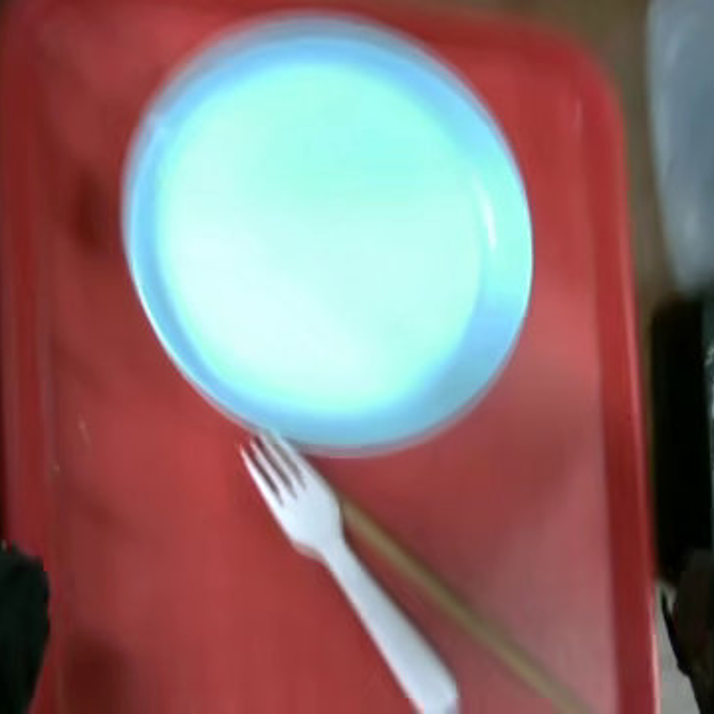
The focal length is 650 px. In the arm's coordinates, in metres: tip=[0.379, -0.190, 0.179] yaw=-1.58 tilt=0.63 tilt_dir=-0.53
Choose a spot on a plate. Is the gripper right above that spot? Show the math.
Plate: pixel (326, 229)
Where the gripper would land: (208, 471)
Offset right in the image: about 0.049 m
Offset up in the image: about 0.108 m
Image right, in the arm's axes = (cos(yaw), sin(yaw)) = (cos(-1.58), sin(-1.58)) = (-0.009, -1.000)
Image up, in the arm's axes = (-sin(yaw), cos(yaw)) = (1.000, -0.009)
Move = offset right * image right + offset up * image up = 0.049 * (-0.009, -1.000) + 0.108 * (1.000, -0.009) = (0.108, -0.050) m
Target = tip + move = (0.379, -0.190) + (0.108, -0.050) = (0.487, -0.240) m
Distance to move = sqrt(0.108^2 + (-0.050)^2) = 0.119 m
Lined up (within 0.02 m)? 0.119 >= 0.02, so no
